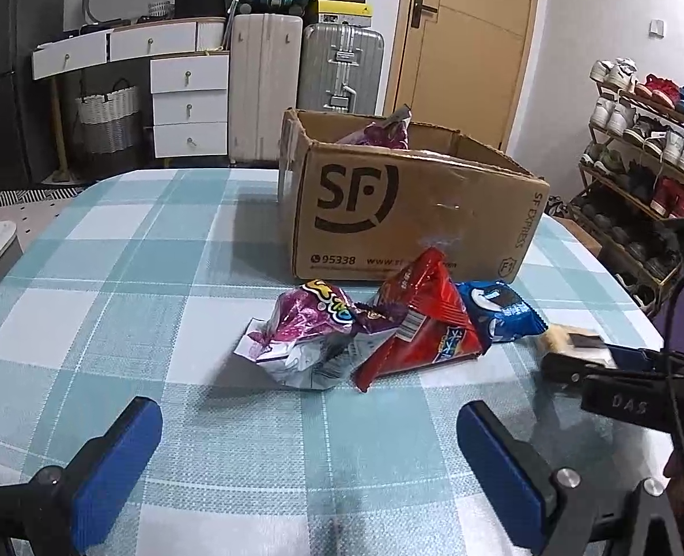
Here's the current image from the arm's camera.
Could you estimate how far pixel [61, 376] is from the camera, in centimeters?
19.3 cm
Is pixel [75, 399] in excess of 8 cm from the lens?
Yes
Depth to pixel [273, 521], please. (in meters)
0.155 m
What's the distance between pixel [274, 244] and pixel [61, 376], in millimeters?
241 mm
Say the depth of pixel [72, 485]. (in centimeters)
5.1 cm
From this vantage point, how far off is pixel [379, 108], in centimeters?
221.9 cm
